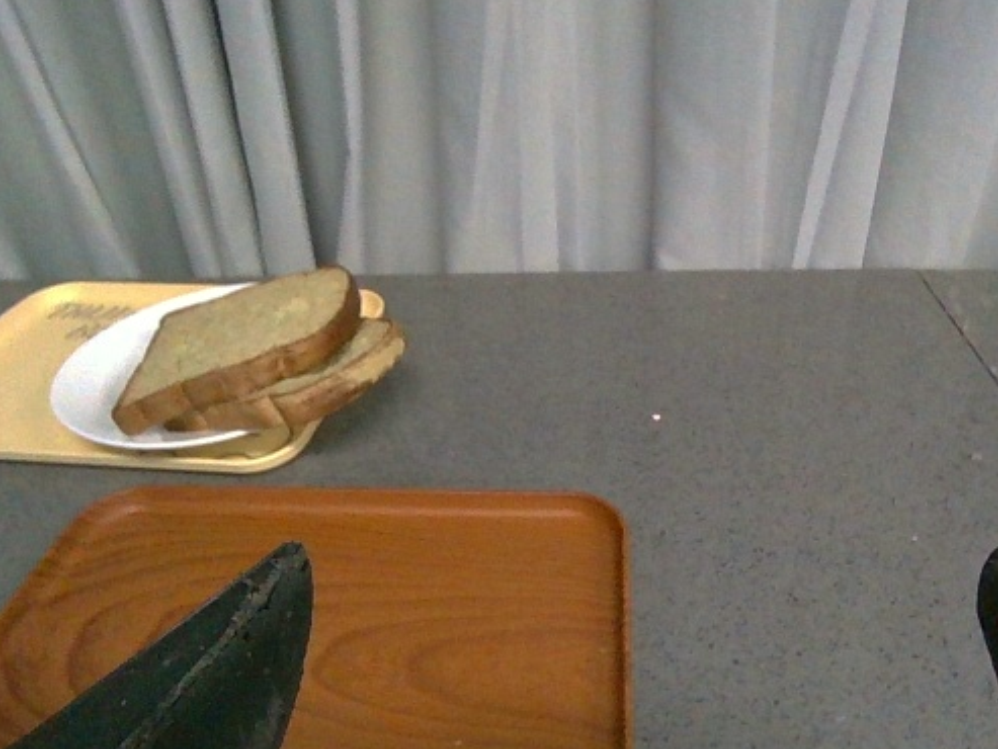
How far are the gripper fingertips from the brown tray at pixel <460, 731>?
~27.7 cm
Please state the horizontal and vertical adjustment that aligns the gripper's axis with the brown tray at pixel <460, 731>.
left by 5.9 cm and down by 22.7 cm
